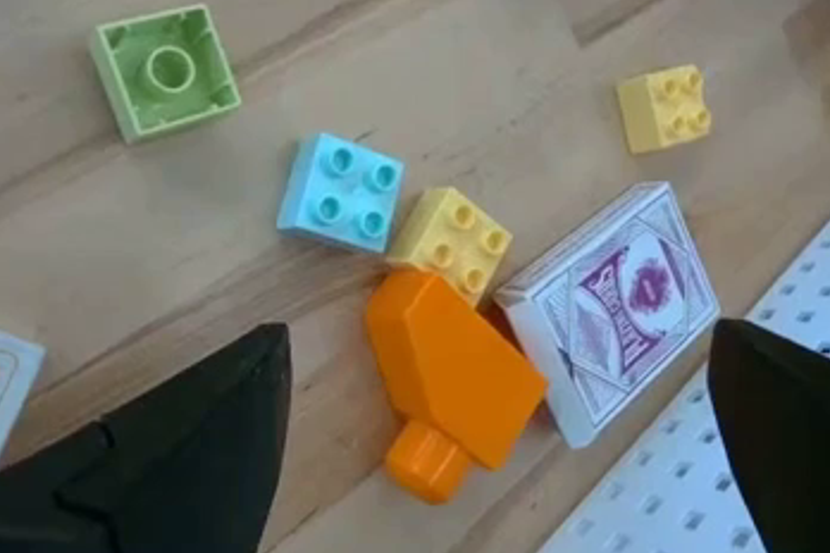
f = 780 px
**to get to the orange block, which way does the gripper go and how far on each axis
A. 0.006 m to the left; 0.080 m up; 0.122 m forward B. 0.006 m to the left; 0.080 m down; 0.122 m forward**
B

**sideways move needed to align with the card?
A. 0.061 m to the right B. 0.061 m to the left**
A

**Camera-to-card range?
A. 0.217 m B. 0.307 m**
B

